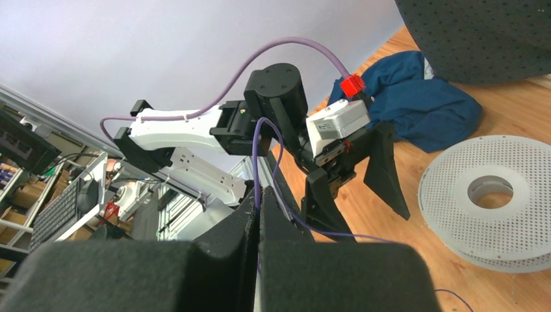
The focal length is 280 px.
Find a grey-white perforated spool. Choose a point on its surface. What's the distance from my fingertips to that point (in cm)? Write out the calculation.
Where the fingertips would meet: at (261, 191), depth ≈ 14.9 cm
Grey-white perforated spool: at (499, 237), depth ≈ 37.8 cm
Ahead = object depth − fingertip depth = 37.8 − 14.9 = 22.9 cm
Right of the fingertips ≈ 31.6 cm
Down from the fingertips ≈ 9.4 cm
Straight-line distance = √(ahead² + right² + down²) = √(22.9² + 31.6² + 9.4²) = 40.1 cm
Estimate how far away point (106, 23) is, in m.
0.69
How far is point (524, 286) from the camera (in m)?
0.39
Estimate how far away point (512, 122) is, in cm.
50.3
